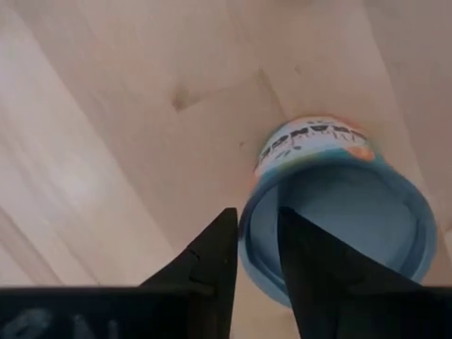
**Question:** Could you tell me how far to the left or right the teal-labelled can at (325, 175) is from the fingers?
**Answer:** 2.3 cm right, roughly.

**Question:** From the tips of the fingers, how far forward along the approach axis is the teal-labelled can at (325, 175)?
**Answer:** That'd be 1.0 cm.

